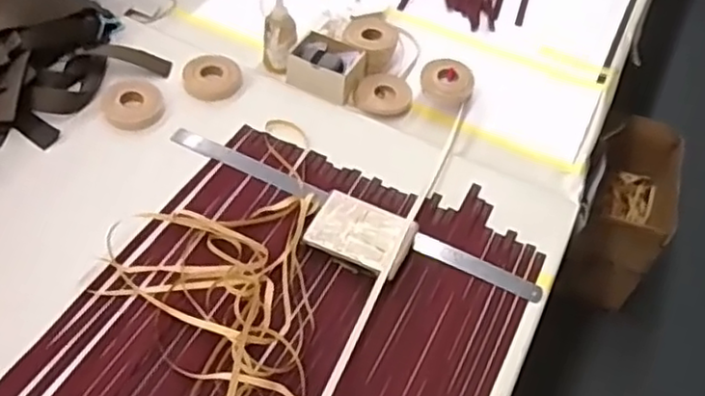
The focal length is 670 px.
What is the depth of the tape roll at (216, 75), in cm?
118.8
